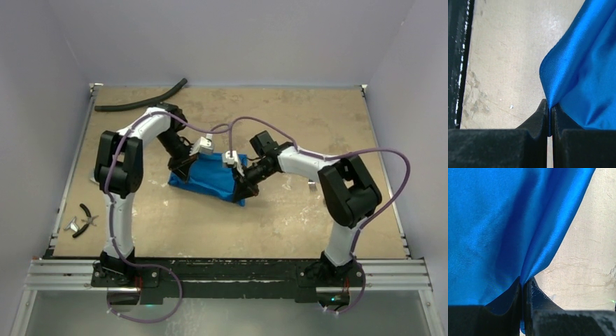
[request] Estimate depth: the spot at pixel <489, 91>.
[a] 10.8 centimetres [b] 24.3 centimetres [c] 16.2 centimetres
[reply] b
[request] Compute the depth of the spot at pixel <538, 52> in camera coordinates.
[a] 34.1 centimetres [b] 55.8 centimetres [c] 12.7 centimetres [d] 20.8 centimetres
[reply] d
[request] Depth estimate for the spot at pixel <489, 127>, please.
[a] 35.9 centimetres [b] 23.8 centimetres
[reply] b
